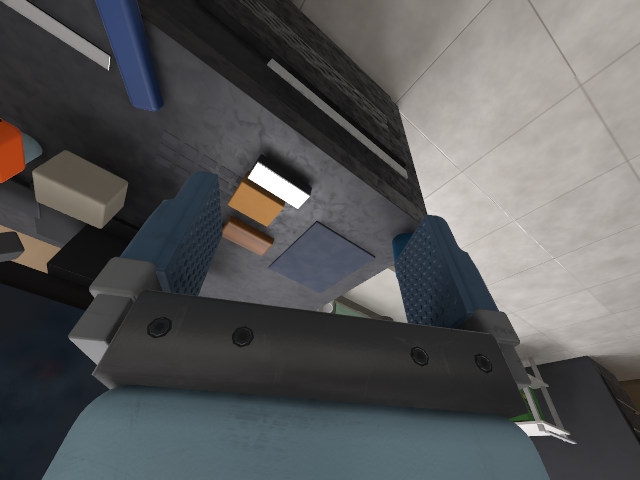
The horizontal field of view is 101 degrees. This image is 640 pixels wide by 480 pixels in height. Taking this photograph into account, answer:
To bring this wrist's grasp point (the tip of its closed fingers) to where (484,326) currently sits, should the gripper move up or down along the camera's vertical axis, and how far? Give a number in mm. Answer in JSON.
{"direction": "down", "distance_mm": 35}

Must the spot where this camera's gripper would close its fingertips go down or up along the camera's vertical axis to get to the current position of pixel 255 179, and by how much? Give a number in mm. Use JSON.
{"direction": "up", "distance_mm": 129}

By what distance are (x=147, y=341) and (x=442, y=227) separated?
0.373 ft

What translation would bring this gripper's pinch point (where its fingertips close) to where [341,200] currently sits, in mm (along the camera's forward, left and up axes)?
(524, -54, 91)

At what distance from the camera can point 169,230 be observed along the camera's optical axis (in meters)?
0.084

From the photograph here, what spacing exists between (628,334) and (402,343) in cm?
425.3

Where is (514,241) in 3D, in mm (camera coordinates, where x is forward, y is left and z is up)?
(1959, -1447, -11)

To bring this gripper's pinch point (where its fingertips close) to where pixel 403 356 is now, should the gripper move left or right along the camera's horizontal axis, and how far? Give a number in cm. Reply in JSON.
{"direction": "right", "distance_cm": 2.1}

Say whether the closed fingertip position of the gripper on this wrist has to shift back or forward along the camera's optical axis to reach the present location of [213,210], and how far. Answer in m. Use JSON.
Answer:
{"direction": "back", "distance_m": 0.018}

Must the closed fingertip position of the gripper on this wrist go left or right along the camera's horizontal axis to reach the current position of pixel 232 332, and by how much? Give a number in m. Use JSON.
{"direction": "left", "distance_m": 0.019}

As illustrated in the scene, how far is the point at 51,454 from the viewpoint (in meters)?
0.553

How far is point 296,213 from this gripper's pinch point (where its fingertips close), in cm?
57.7

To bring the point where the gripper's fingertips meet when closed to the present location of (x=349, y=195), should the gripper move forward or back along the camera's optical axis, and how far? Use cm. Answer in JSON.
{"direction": "forward", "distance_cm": 51.1}

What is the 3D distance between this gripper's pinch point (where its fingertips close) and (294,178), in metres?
0.499

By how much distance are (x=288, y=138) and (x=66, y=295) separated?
748mm

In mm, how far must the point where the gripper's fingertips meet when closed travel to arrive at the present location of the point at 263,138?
488

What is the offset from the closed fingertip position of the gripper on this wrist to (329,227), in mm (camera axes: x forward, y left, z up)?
(595, -27, 27)

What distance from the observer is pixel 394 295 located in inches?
99.61

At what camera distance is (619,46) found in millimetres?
1110

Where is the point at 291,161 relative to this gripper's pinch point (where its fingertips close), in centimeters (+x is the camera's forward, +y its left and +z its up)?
(45.9, 6.3, 16.8)
